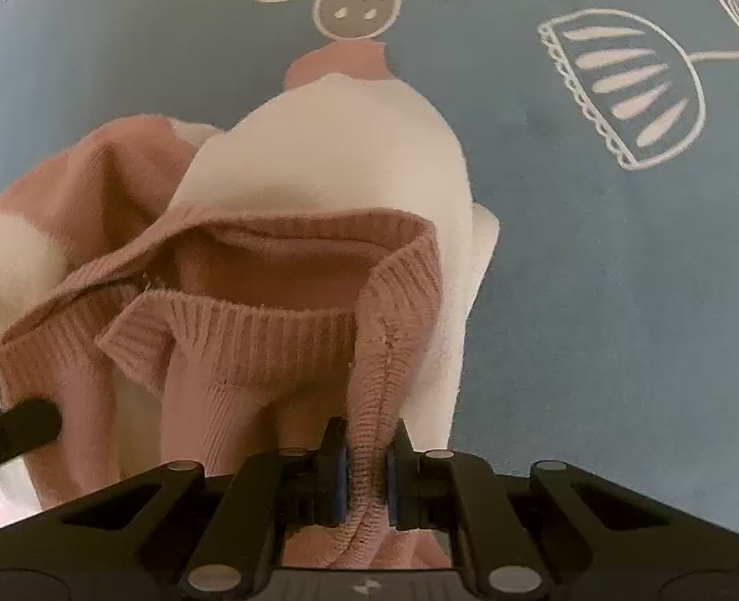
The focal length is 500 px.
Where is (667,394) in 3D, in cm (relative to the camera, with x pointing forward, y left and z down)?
(21.1, -14.3, 4.4)

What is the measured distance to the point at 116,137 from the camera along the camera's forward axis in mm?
212

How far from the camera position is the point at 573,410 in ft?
0.729

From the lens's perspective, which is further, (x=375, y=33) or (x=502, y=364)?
(x=375, y=33)

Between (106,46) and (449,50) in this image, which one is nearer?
(449,50)

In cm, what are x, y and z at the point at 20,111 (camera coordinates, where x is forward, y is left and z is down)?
(35.6, 31.4, -17.3)

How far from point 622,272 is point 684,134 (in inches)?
3.42

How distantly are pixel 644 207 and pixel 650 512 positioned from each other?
0.199 m

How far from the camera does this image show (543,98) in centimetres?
24.5

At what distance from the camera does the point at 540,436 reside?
224mm

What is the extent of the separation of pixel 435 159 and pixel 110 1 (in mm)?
357

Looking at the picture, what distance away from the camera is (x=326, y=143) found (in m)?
0.197

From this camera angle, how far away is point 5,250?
0.189 m

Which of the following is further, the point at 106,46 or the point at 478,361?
the point at 106,46

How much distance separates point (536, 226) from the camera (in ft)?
0.780

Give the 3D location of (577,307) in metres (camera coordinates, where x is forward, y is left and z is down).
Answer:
(0.228, -0.099, 0.003)

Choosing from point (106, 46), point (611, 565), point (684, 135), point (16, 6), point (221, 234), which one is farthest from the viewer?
point (16, 6)

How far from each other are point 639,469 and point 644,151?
15.9 cm

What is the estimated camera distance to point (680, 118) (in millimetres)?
223

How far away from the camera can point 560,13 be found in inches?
9.74

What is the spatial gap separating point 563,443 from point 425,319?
0.426 ft

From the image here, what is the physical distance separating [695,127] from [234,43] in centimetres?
28.7

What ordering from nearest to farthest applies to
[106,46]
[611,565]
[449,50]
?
[611,565]
[449,50]
[106,46]
